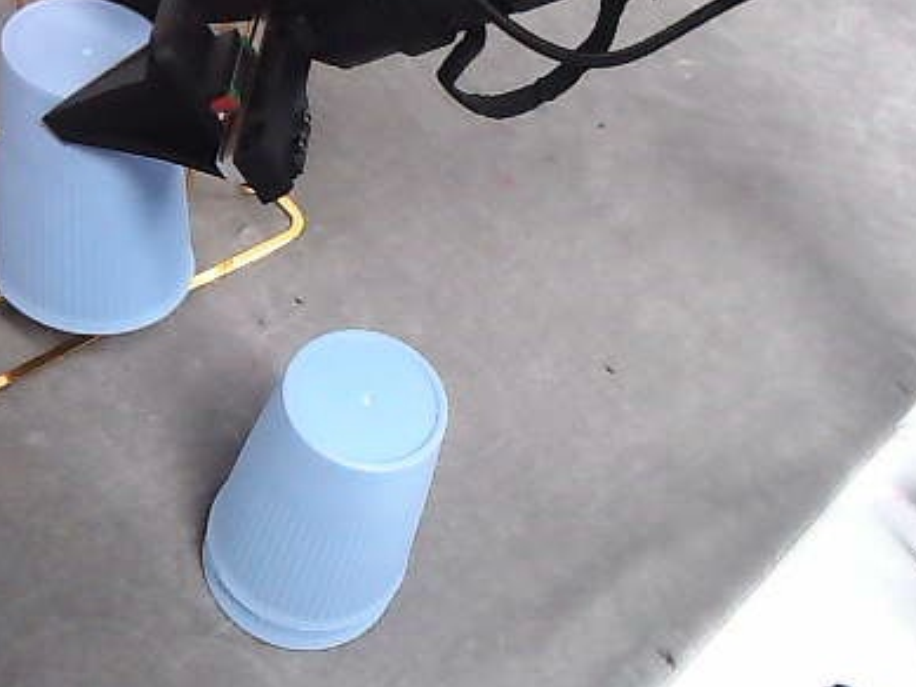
how wide would u say the blue cup at (316, 511) is
(in mm) Tell me briefly.
Answer: From the image, the width of the blue cup at (316, 511) is estimated at 70 millimetres.
